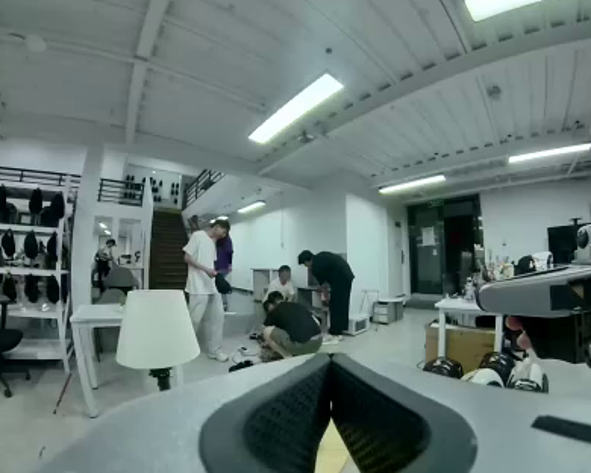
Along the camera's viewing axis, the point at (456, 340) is 165cm out.
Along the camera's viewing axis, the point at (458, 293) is 209cm out.
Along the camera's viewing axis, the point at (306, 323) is 235cm out.
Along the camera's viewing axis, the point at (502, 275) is 273cm out.
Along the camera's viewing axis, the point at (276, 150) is 351cm out.
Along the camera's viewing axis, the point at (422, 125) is 257cm out.
